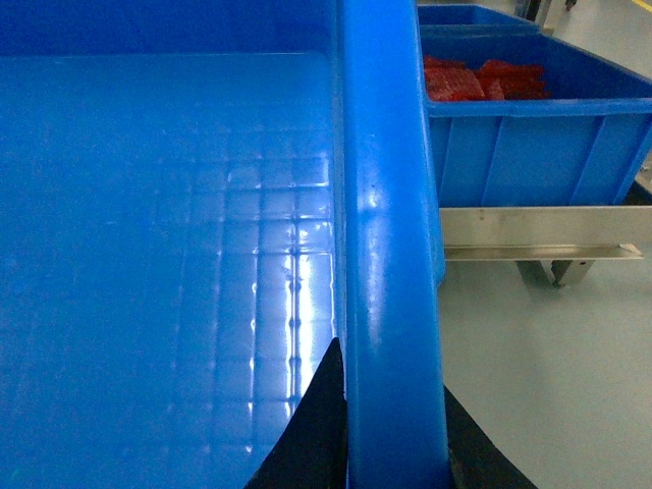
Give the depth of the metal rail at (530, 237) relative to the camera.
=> Depth: 67.1 centimeters.
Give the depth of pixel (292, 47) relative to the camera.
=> Depth: 27.9 centimeters.
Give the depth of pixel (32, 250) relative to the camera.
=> Depth: 24.3 centimeters.
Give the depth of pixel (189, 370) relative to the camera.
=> Depth: 21.8 centimeters.
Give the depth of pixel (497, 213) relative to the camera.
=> Depth: 63.4 centimeters.
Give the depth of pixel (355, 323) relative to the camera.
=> Depth: 7.1 centimeters.
